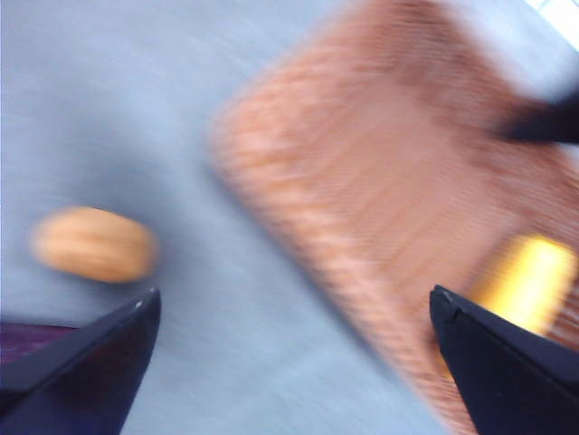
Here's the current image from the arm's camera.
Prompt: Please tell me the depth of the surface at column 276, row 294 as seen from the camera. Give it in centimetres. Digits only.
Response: 40.8

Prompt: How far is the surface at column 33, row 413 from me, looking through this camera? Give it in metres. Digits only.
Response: 0.064

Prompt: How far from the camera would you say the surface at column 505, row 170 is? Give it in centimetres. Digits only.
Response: 36.9

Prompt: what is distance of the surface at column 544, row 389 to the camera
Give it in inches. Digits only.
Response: 2.7

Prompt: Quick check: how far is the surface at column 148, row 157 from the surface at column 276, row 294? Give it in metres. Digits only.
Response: 0.208

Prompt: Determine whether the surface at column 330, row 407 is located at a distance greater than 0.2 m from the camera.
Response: Yes.

